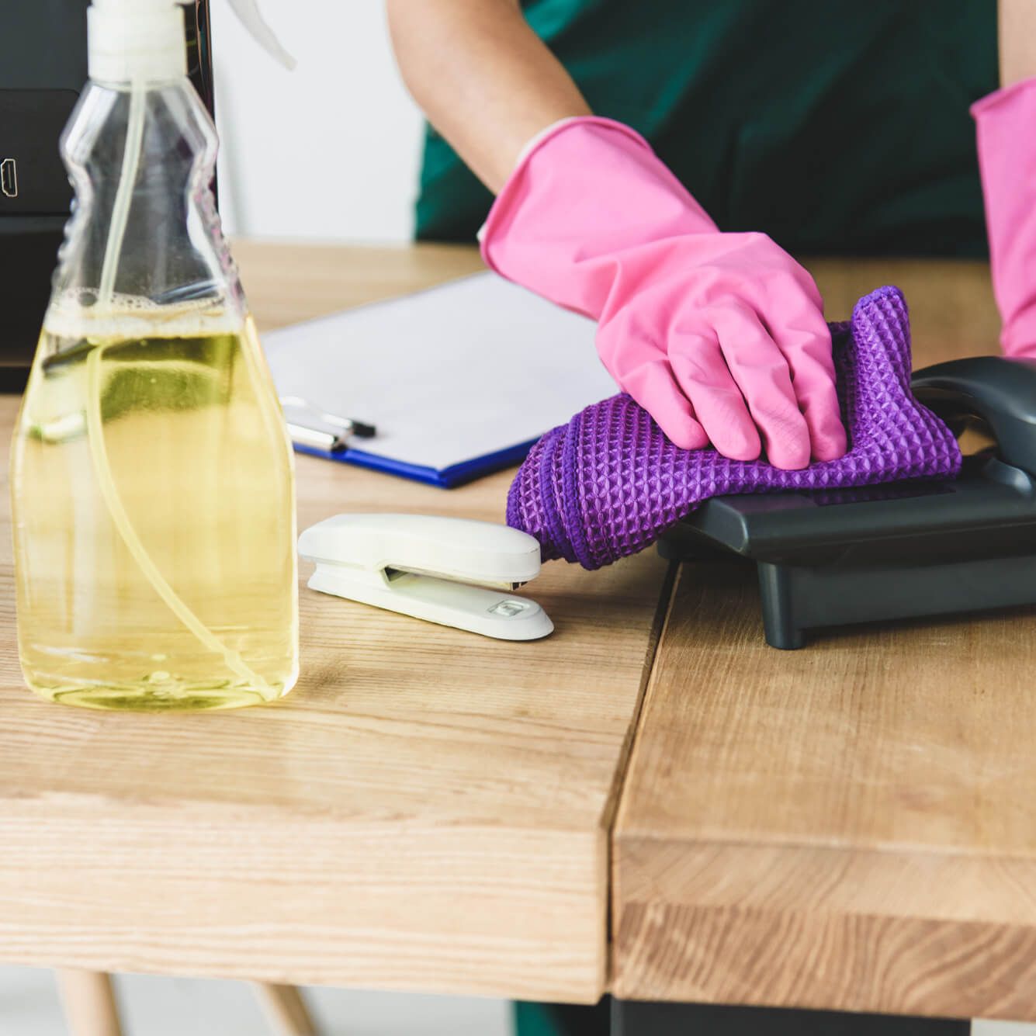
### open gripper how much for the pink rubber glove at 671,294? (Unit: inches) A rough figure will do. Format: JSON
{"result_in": 4}

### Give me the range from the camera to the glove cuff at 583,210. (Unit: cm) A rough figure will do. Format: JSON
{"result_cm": 118}

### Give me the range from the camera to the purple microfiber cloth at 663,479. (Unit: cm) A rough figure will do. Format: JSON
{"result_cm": 94}

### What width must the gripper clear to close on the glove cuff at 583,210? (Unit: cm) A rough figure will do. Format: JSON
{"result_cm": 12}

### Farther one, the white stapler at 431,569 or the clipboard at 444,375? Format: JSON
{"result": "clipboard"}

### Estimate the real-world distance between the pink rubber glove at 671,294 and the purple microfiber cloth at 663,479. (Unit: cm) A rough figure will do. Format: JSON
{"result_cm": 18}

